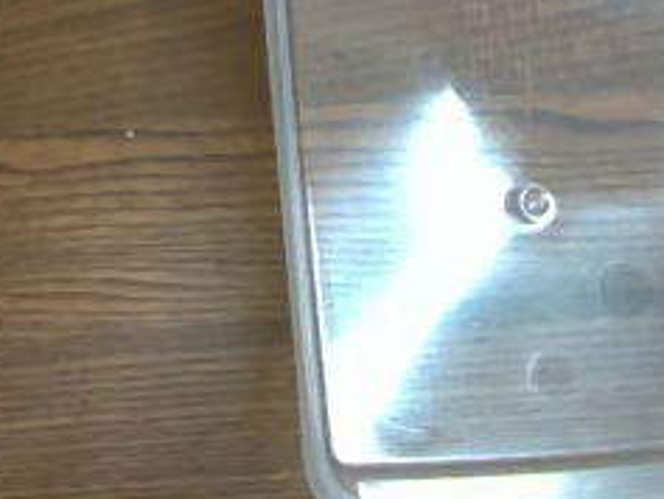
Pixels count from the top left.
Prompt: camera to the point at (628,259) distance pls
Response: Estimated at 12.6 inches.

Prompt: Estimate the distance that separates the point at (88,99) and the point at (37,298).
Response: About 2.8 inches apart.

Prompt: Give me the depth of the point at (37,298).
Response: It's roughly 11.7 inches from the lens.

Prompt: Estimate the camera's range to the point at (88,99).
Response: Close to 12.4 inches.

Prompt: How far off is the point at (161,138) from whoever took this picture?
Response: I'd say 12.4 inches.

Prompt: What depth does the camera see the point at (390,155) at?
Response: Around 12.6 inches.

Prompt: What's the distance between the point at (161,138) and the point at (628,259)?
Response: That's roughly 6.6 inches.

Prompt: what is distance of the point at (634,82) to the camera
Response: The depth is 13.2 inches.

